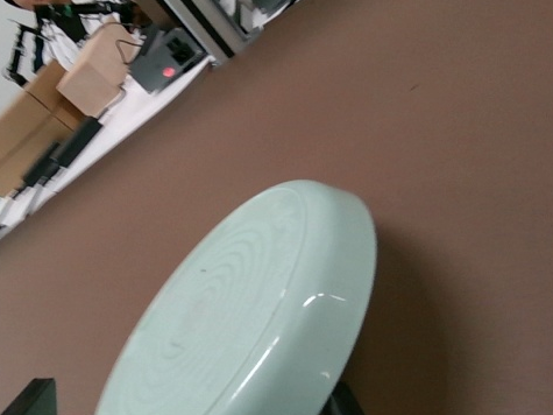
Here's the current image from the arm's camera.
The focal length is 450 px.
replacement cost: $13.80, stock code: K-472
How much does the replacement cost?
$13.80

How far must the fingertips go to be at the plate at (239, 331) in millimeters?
28mm

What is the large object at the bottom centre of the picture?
A pale green plate

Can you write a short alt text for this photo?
A glossy pale green plate tilted above a plain brown surface, with boxes and equipment in the top left corner.

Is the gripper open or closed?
It's hard to tell, because only small dark parts show at the bottom edge.

